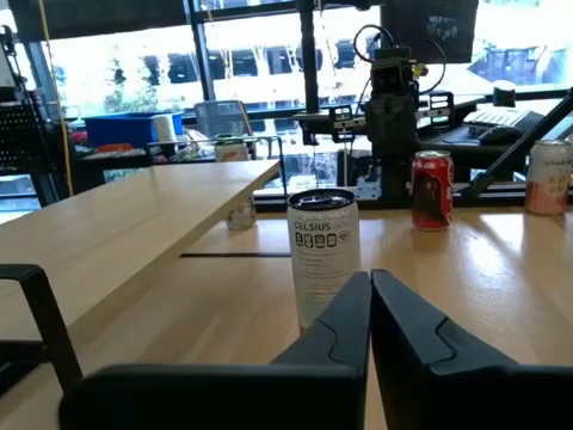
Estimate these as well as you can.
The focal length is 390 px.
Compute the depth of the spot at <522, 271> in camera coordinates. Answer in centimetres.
45.0 cm
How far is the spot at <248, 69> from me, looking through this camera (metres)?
3.315 m
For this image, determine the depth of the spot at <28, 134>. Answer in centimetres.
227.3 cm
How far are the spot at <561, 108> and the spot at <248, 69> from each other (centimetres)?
299.8 cm
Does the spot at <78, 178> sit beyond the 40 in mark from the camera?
Yes
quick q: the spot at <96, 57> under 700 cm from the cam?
Yes
